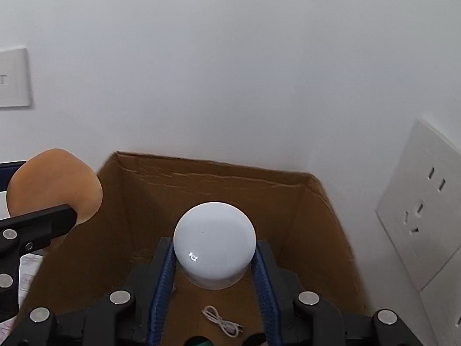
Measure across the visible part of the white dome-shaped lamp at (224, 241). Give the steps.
True size ≈ 3.3 cm
Opposite edges: (176, 259), (254, 231)
Apparent size = √((254 − 176)² + (259 − 231)²) = 83 px
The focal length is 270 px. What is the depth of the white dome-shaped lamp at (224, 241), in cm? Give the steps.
Depth = focal length × true size / apparent size = 270 × 3.3 / 83 = 10.7 cm
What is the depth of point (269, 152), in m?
0.357
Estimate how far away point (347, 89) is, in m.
0.257
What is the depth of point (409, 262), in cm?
14.1
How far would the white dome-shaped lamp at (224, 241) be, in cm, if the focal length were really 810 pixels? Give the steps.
Depth = focal length × true size / apparent size = 810 × 3.3 / 83 = 32.2 cm
